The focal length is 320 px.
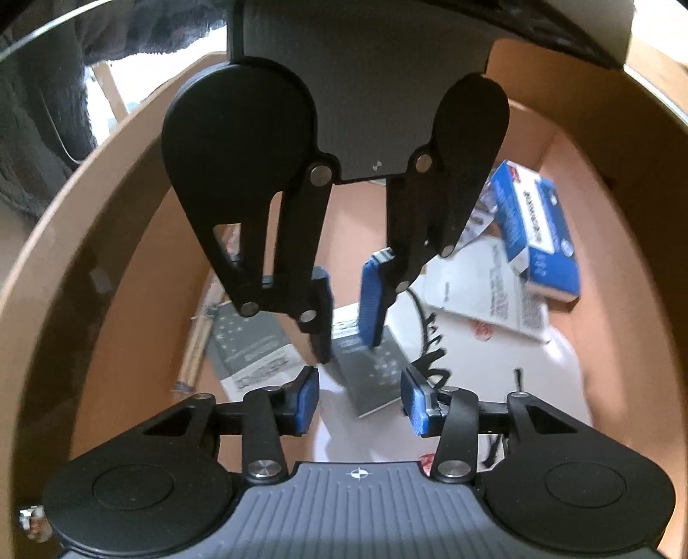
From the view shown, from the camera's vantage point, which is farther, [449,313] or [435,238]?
[449,313]

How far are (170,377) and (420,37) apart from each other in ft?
0.676

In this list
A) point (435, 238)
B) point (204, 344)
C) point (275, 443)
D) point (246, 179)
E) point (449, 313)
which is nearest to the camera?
point (275, 443)

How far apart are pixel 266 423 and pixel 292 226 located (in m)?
0.064

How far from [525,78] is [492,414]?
33.8 cm

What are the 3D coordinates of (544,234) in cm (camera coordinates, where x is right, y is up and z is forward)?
(16.8, 5.6, 24.9)

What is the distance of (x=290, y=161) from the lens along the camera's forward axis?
0.297ft

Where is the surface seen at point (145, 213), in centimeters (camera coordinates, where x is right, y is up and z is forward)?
(-9.3, 3.7, 11.6)

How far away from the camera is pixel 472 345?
22.1cm

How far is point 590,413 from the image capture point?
7.91 inches

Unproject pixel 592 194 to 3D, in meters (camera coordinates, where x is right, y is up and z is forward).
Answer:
(0.222, 0.097, 0.231)

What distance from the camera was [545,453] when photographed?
0.055m

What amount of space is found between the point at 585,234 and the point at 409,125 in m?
0.241

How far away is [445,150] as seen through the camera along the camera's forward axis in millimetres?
114

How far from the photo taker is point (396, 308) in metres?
0.228

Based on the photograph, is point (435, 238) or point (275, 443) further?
point (435, 238)

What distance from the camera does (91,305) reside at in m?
0.086

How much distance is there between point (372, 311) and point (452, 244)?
54mm

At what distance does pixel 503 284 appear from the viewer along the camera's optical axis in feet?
0.820

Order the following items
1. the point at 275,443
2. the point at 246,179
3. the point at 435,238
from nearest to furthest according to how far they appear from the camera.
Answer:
the point at 275,443, the point at 246,179, the point at 435,238

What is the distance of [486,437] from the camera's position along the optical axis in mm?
186

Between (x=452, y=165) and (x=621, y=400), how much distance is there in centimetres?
21.5

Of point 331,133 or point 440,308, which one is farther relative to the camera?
point 440,308
